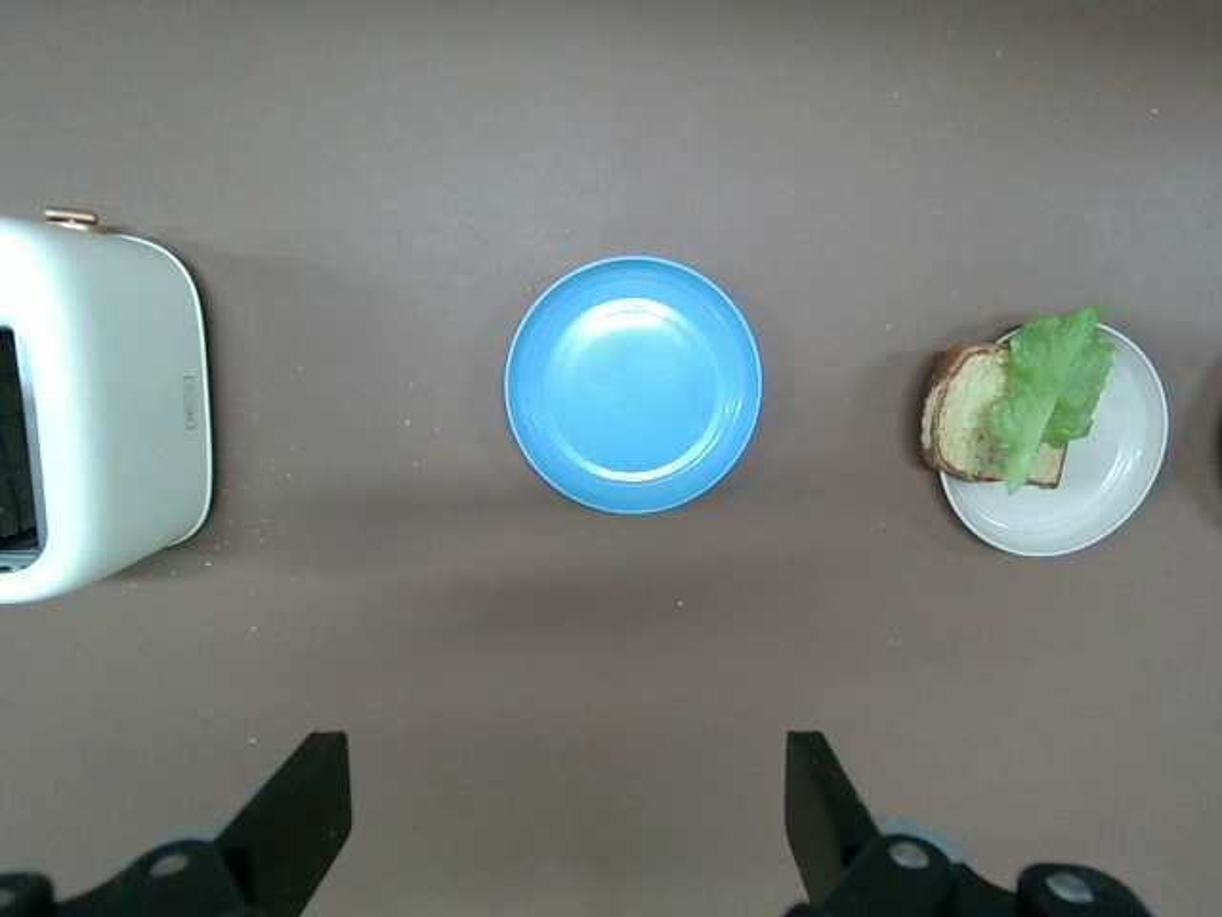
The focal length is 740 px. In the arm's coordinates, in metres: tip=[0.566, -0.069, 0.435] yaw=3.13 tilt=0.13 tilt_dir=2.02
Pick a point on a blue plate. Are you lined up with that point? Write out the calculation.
Blue plate: at (634, 381)
Spot straight below the gripper: (572, 433)
Offset right in the picture ≈ 0.051 m
Offset up in the picture ≈ 0.041 m
Picture right, in the arm's axes = (cos(yaw), sin(yaw)) = (cos(3.13), sin(3.13)) = (-1.000, 0.012)
Picture up, in the arm's axes = (-sin(yaw), cos(yaw)) = (-0.012, -1.000)
Move = offset right × picture right + offset up × picture up = 0.051 × (-1.000, 0.012) + 0.041 × (-0.012, -1.000) = (-0.051, -0.040) m
New position = tip + move = (0.566, -0.069) + (-0.051, -0.040) = (0.515, -0.109) m
Length of the move = √((-0.051)² + (-0.040)²) = 0.065 m
Lined up (within 0.02 m)? 0.065 ≥ 0.02, so no
